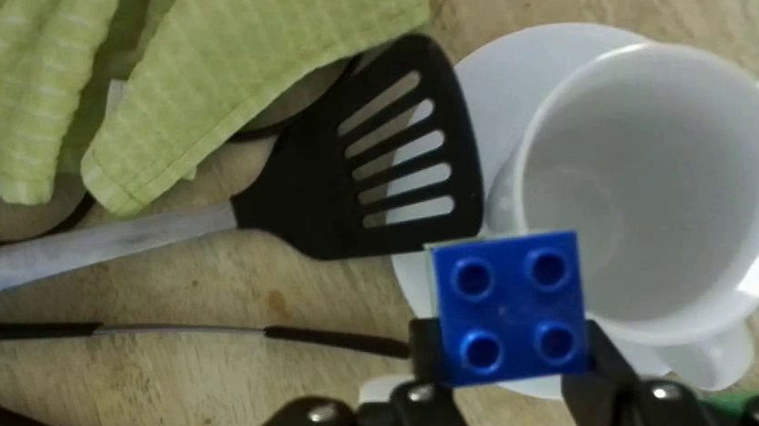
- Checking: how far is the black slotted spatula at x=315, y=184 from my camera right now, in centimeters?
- 30.5 cm
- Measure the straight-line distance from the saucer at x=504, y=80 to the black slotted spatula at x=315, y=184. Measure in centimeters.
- 10.0 cm
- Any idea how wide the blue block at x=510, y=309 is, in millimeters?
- 33 mm
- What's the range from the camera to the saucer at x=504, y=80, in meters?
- 0.307 m
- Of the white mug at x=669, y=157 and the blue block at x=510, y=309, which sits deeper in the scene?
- the white mug
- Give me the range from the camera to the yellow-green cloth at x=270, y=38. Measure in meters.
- 0.289 m
